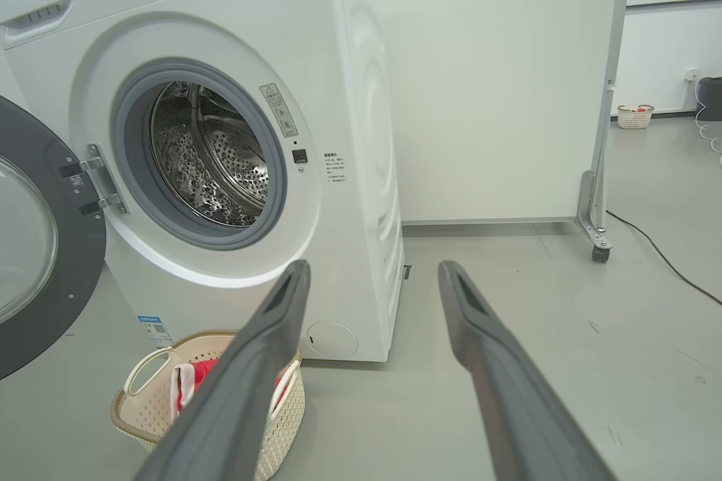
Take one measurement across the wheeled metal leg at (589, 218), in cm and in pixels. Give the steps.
Physical size: about 25.3 cm
Endpoints: (581, 180), (600, 262)
Size in the image = sqrt((600 - 581)^2 + (262 - 180)^2) = 84 px
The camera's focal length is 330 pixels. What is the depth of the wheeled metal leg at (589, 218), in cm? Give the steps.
Depth = focal length * physical size / size in the image = 330 * 25.3 / 84 = 99.4 cm
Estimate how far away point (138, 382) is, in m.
0.551
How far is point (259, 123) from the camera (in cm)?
48.0
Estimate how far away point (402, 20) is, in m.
0.852
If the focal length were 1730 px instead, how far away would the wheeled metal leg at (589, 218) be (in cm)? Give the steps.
Depth = focal length * physical size / size in the image = 1730 * 25.3 / 84 = 521.1 cm
